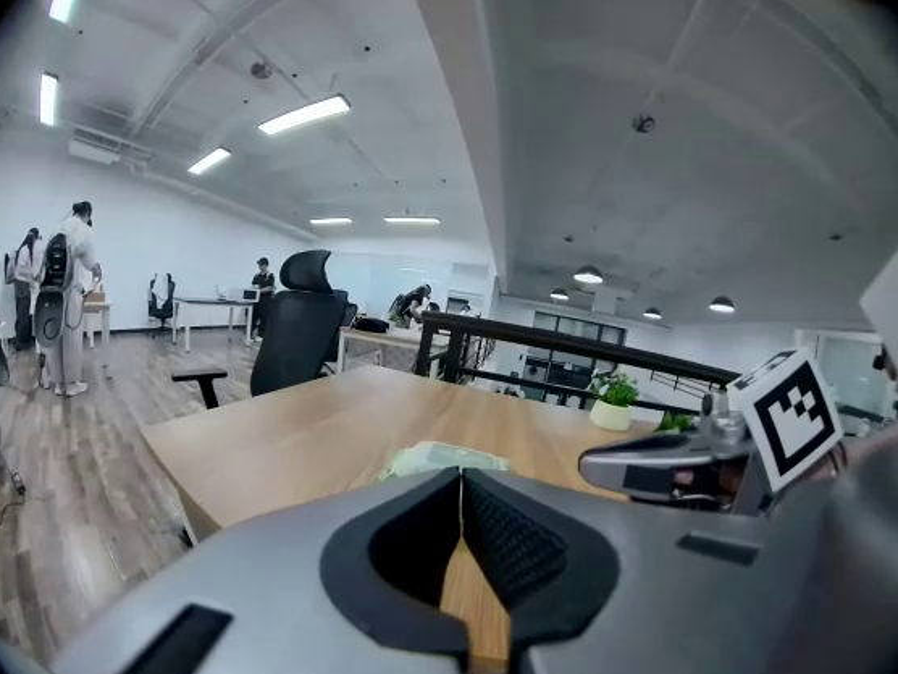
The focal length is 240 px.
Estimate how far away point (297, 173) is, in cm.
383.2
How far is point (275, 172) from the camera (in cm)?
362.7
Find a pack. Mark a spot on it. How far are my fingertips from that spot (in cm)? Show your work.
Where the fingertips would meet: at (475, 460), depth ≈ 11.0 cm
Pack: at (444, 458), depth ≈ 30.2 cm
Forward = object depth − fingertip depth = 30.2 − 11.0 = 19.2 cm
Right of the fingertips ≈ -2.6 cm
Down from the fingertips ≈ 9.0 cm
Total distance = √(forward² + right² + down²) = √(19.2² + (-2.6)² + 9.0²) = 21.4 cm
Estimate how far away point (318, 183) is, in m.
4.27
